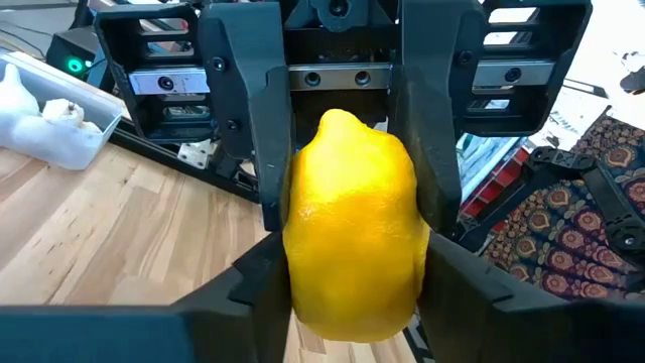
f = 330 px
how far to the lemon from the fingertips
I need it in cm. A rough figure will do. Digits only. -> 3
